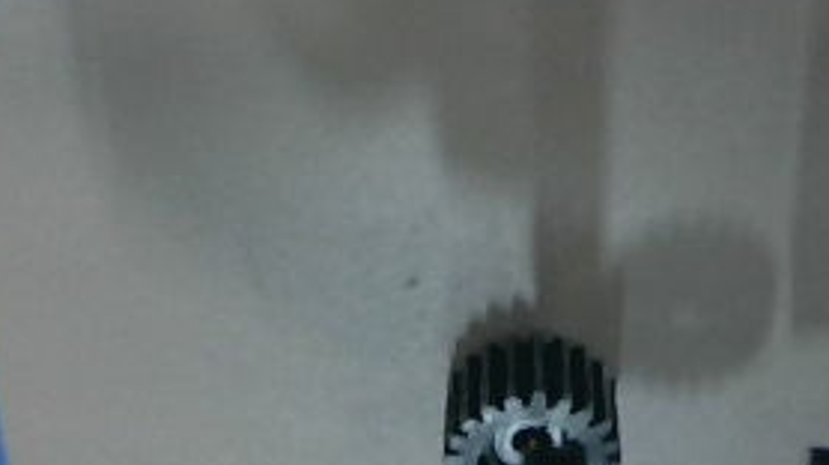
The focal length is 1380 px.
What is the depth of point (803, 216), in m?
0.166
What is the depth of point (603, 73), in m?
0.156
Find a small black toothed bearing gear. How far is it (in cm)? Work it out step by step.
Pixel: (526, 391)
Endpoints: (445, 426), (618, 426)
Size in pixels = 618 − 445 = 173 px
True size ≈ 2.1 cm
Distance from the camera = focal length × true size ÷ size in pixels = 1380 × 2.1 ÷ 173 = 16.8 cm
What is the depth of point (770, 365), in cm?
17.6
